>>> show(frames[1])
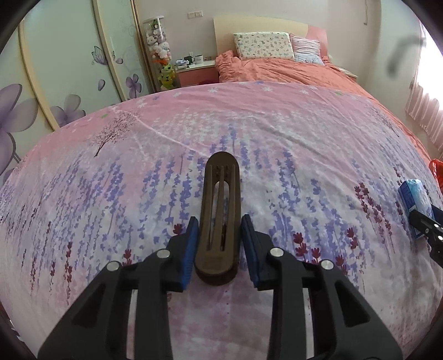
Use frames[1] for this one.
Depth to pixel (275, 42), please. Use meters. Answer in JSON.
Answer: {"value_m": 1.35}
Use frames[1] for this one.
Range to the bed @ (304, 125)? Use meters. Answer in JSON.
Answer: {"value_m": 0.21}
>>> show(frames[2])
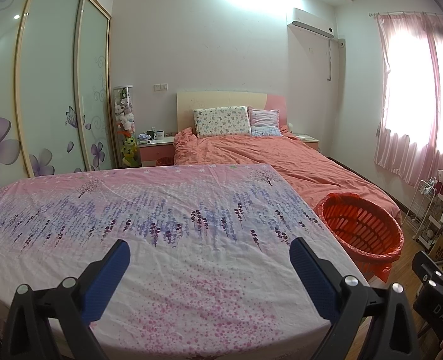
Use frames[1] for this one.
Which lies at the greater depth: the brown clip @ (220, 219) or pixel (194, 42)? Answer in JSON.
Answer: {"value": "pixel (194, 42)"}
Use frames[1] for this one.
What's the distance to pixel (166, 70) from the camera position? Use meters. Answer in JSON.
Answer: {"value_m": 1.59}
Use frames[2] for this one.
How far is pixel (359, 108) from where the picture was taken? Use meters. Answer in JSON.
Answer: {"value_m": 2.28}
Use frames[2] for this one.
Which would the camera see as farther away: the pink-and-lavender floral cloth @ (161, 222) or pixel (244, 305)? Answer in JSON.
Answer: {"value": "pink-and-lavender floral cloth @ (161, 222)"}
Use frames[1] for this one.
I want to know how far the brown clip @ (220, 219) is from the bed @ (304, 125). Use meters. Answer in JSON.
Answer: {"value_m": 0.18}
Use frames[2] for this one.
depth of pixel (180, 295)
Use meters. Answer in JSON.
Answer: {"value_m": 0.22}
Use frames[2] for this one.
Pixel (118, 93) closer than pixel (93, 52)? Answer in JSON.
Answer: {"value": false}
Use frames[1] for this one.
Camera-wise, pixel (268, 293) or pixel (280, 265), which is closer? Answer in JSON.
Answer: {"value": "pixel (280, 265)"}
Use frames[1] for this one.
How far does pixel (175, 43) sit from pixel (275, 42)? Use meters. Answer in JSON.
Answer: {"value_m": 1.15}
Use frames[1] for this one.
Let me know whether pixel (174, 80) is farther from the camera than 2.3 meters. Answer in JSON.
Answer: {"value": false}
